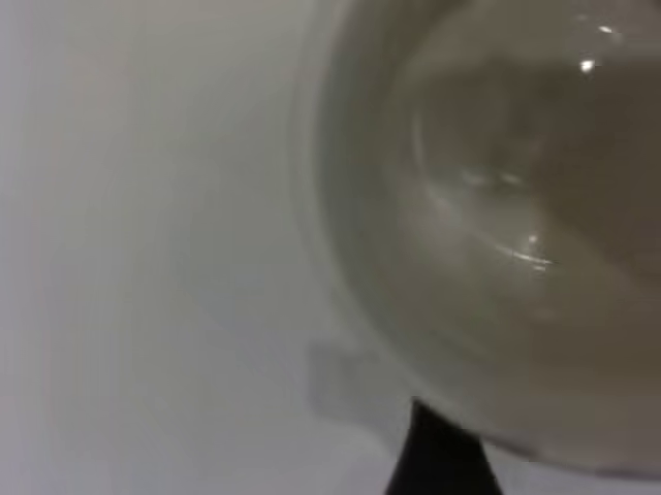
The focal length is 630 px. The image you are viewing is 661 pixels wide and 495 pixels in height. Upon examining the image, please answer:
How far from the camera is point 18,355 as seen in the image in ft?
0.787

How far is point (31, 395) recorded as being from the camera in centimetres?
24.3

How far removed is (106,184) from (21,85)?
43mm

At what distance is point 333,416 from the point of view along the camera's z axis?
8.02 inches

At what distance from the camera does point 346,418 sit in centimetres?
20.3

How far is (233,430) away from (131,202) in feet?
0.282

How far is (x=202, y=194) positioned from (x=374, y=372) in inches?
3.12

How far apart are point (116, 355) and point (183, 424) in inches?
1.36

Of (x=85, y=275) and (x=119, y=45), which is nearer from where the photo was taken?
(x=119, y=45)

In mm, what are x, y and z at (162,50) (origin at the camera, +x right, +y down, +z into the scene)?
(-54, -63, 196)

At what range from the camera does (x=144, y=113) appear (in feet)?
0.663

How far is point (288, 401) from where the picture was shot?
207 mm

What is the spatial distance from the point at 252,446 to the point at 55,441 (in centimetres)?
8.3

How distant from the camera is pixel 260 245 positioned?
0.202 metres

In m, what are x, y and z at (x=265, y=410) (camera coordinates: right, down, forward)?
(-0.024, 0.053, 0.215)

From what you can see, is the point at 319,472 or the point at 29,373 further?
the point at 29,373

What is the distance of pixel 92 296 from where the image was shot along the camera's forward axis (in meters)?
0.225

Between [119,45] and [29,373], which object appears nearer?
[119,45]

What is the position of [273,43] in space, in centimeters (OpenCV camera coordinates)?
(-1.9, -6.2, 18.6)

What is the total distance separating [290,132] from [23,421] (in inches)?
6.23

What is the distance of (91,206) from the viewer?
0.708ft
